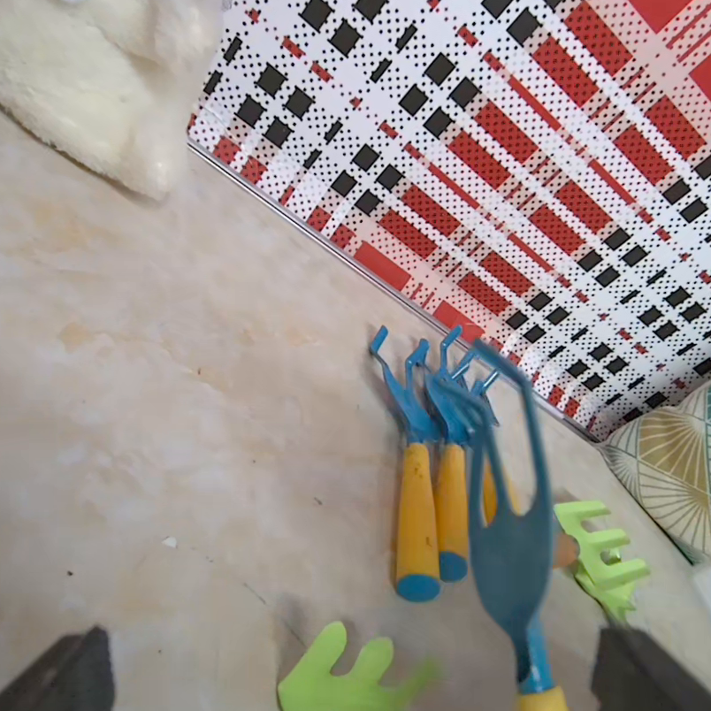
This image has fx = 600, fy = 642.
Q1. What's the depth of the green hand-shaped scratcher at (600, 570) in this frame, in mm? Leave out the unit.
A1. 476

